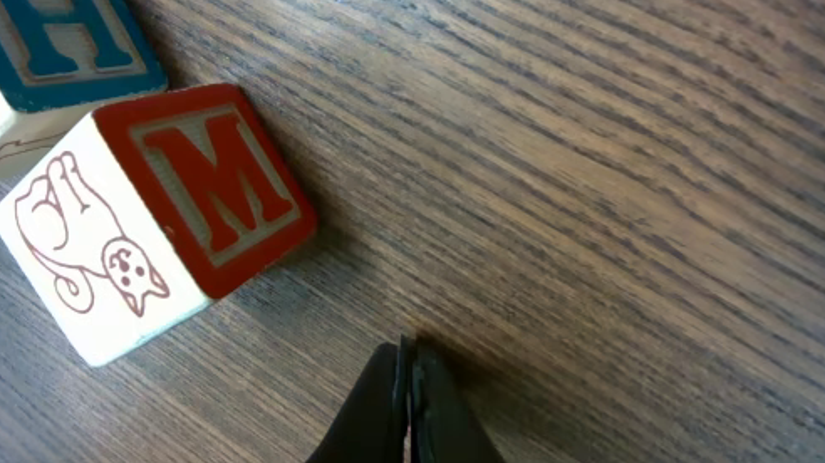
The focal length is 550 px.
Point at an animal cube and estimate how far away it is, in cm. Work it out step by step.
Position in the image: (155, 212)
Edge pixels: (92, 115), (206, 304)
Size in the image = √((206 − 92)² + (304 − 115)²) = 221 px
Actual size ≈ 2.8 cm
Distance = focal length × actual size / size in the image = 550 × 2.8 / 221 = 7.0 cm
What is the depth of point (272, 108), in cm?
9.4
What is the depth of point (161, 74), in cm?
9.8
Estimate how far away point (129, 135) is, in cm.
7.2
